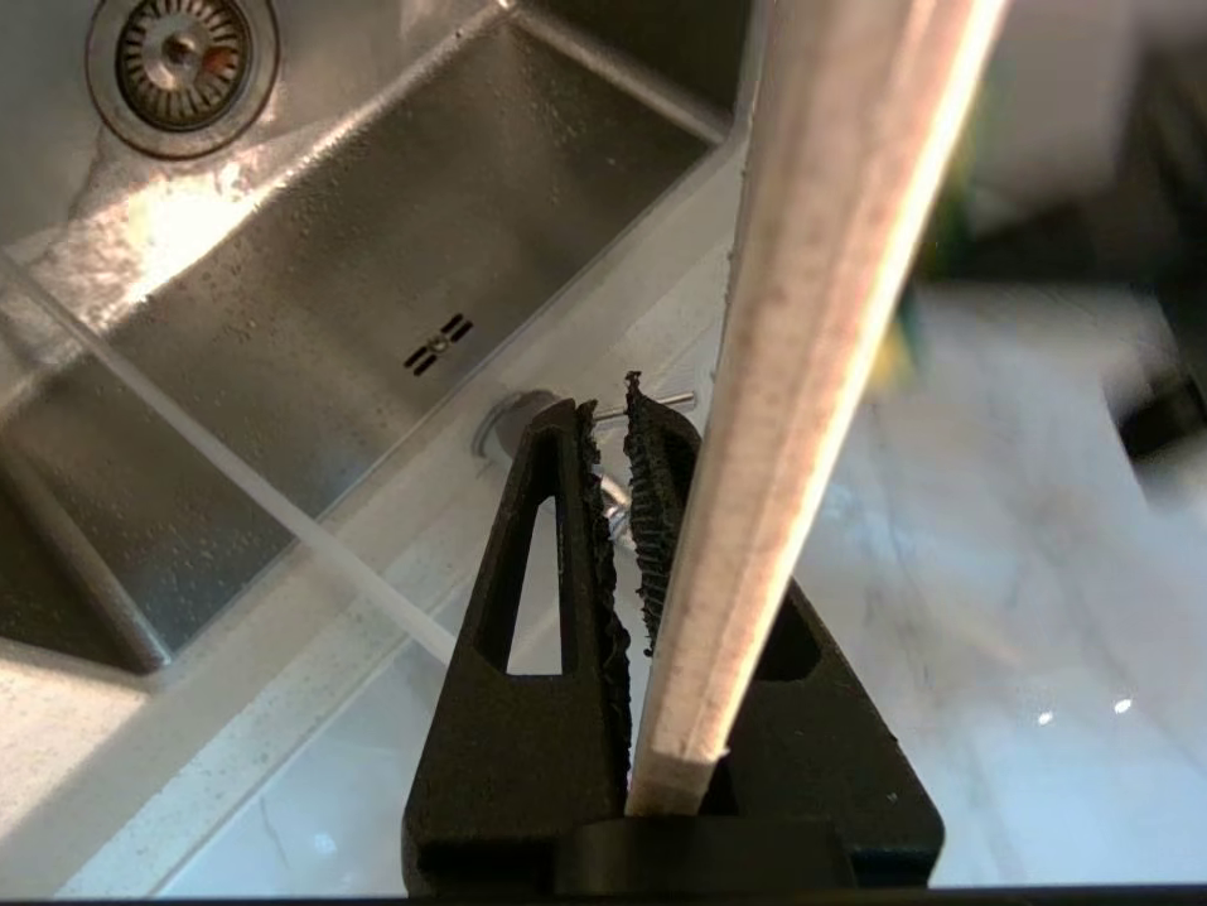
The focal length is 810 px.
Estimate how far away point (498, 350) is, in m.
0.517
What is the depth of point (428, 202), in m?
0.552
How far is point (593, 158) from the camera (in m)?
0.563
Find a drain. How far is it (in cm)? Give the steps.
Pixel: (182, 58)
Opposite edges: (88, 78), (273, 78)
Apparent size = 273 - 88 = 185 px
True size ≈ 11.0 cm
Distance = focal length × true size / apparent size = 810 × 11.0 / 185 = 48.2 cm
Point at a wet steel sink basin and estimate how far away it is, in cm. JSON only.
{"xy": [310, 269], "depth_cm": 53.7}
